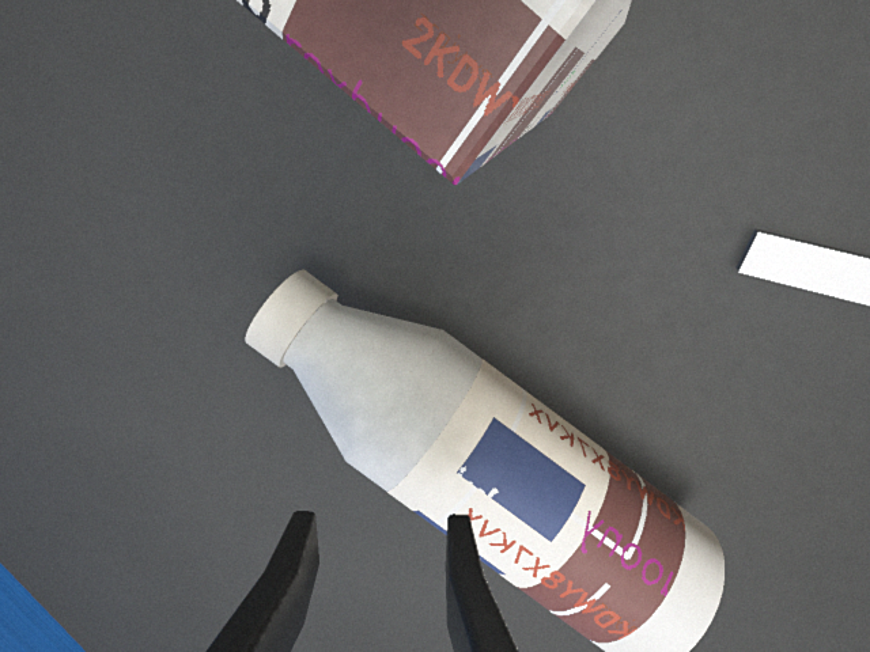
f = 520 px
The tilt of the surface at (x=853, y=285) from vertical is 90 deg.
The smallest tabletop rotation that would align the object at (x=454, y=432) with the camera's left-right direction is 33 deg.
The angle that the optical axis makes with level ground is 59 deg.
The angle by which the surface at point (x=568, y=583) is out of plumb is 83 deg.
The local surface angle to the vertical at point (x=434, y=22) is 90 deg.
